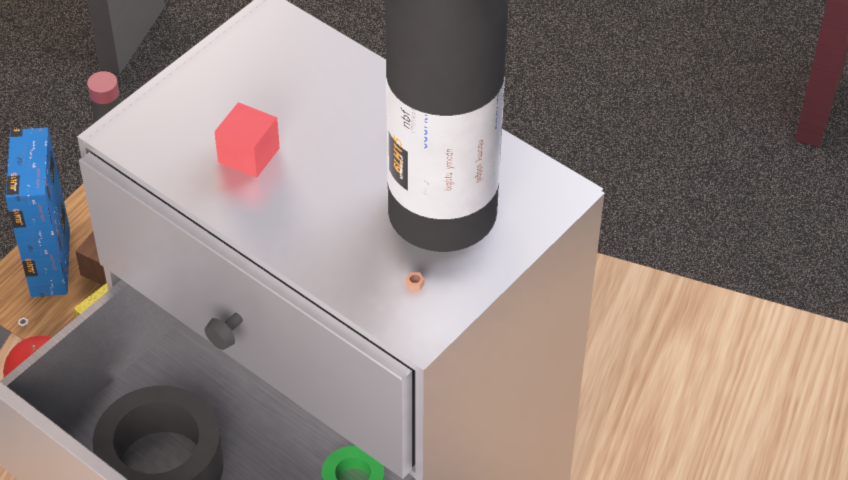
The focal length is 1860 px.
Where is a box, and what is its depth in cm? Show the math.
Position in the image: (38, 211)
Opposite edges: (19, 129), (55, 294)
Apparent span = √((55 − 19)² + (294 − 129)²) = 169 px
Physical span ≈ 18.7 cm
Depth = focal length × physical span / apparent span = 1860 × 18.7 / 169 = 205.8 cm
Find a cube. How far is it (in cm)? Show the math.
Position in the image: (247, 139)
Opposite edges: (217, 127), (276, 151)
Apparent span = √((276 − 217)² + (151 − 127)²) = 64 px
Physical span ≈ 5.4 cm
Depth = focal length × physical span / apparent span = 1860 × 5.4 / 64 = 156.9 cm
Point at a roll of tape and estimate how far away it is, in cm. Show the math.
Position in the image: (161, 417)
Opposite edges: (94, 433), (219, 433)
Apparent span = 219 − 94 = 125 px
Physical span ≈ 11.1 cm
Depth = focal length × physical span / apparent span = 1860 × 11.1 / 125 = 165.2 cm
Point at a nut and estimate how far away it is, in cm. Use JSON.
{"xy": [415, 285], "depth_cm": 144.0}
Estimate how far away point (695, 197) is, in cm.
321.4
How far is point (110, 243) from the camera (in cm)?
160.7
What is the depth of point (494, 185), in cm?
144.6
